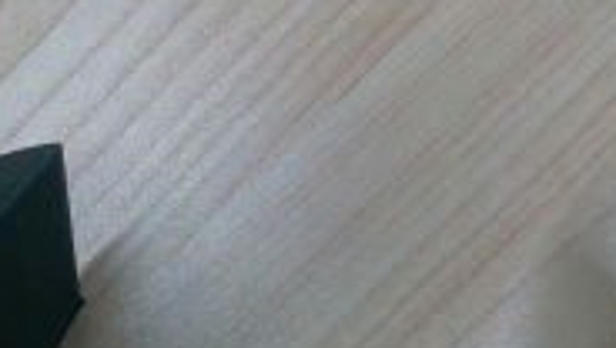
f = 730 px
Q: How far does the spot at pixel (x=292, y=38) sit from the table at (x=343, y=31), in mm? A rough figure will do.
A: 9 mm.
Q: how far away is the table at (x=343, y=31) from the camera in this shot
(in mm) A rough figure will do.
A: 123 mm.
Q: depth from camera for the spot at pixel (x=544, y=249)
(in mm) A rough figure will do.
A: 106 mm.
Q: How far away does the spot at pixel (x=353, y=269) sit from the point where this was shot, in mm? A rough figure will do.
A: 104 mm.
